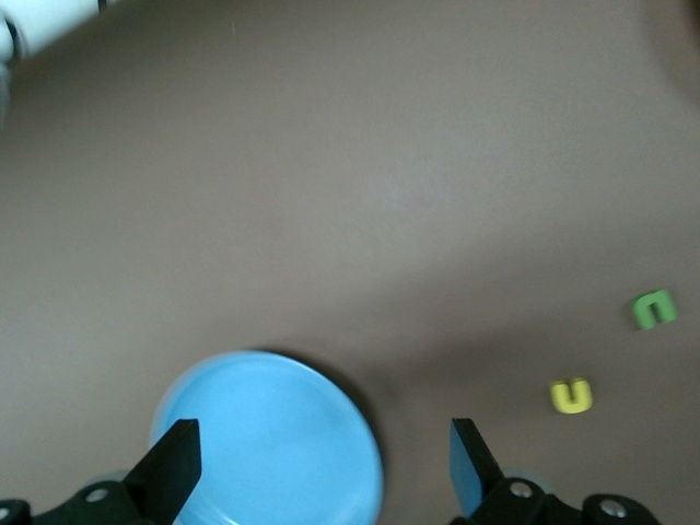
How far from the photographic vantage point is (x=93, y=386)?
0.401 meters

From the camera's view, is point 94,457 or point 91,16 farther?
point 94,457

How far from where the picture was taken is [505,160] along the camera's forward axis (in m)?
0.319

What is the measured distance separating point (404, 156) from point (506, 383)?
19.5cm

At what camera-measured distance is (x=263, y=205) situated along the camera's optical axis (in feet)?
1.170

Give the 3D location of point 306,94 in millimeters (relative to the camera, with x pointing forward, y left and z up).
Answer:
(343, 38, 140)

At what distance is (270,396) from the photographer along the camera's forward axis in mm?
361

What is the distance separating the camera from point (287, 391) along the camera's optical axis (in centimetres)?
35.8

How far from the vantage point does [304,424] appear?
35.8 cm

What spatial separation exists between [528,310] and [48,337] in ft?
1.439

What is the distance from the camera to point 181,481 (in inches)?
5.24

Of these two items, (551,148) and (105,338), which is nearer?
(551,148)

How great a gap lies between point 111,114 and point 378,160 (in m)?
0.246

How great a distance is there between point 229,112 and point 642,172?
32.4 centimetres

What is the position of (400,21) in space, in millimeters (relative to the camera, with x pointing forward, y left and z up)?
(325, -37, 190)

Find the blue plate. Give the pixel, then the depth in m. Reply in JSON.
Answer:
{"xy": [267, 438], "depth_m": 0.365}

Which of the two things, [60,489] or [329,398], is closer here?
[329,398]

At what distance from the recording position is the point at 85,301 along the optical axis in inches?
15.57
